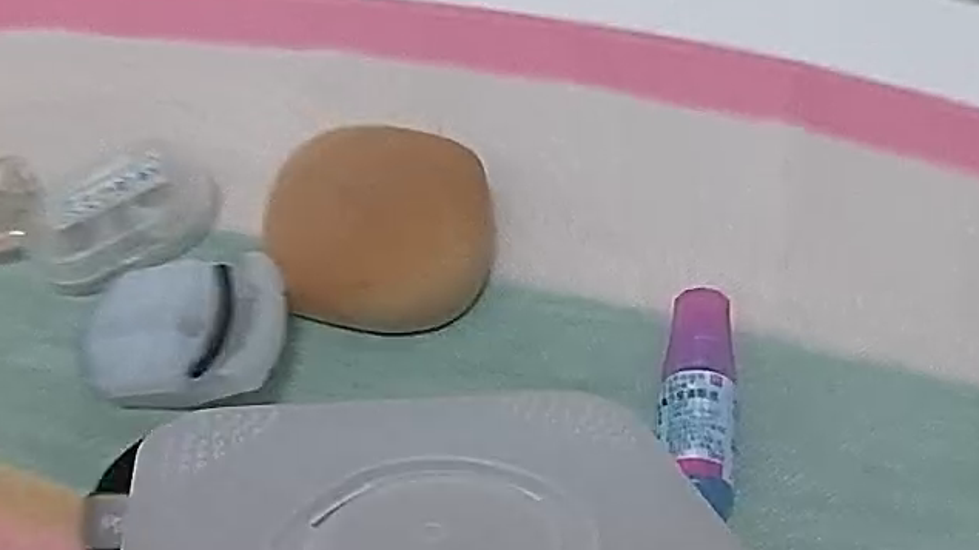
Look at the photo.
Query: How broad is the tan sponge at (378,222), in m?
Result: Something like 0.06 m.
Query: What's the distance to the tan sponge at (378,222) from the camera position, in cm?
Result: 25 cm.
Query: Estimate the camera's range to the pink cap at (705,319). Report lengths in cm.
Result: About 23 cm from the camera.
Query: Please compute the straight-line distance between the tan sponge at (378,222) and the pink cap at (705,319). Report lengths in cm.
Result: Roughly 9 cm.
